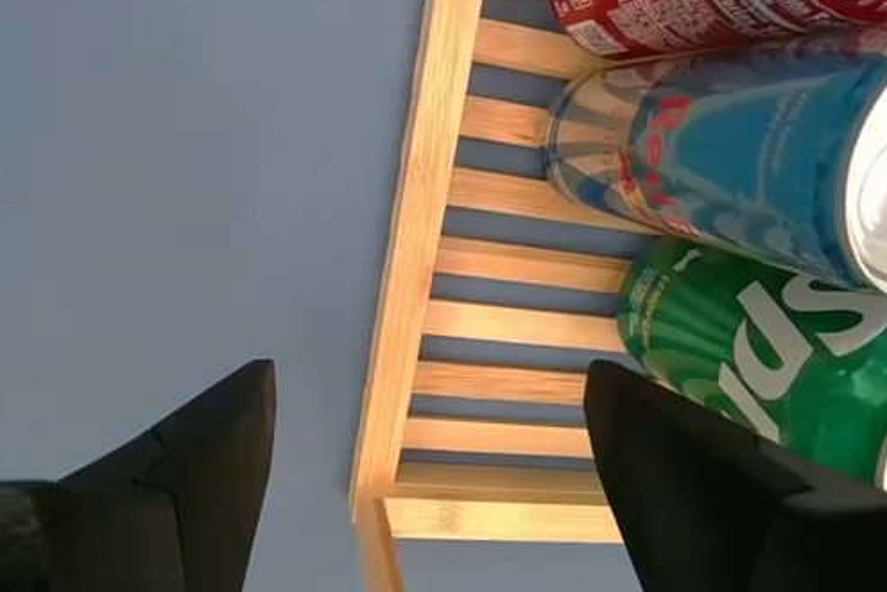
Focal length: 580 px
**Question:** What side-to-side motion aligns the claw with the green can near (810, 357) in mm? Return JSON. Count right as positive.
**Answer:** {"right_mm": 105}

**Question:** Looking down the gripper's axis, how far ahead of the tips is the green can near (810, 357) in mm? Return JSON.
**Answer:** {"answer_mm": 42}

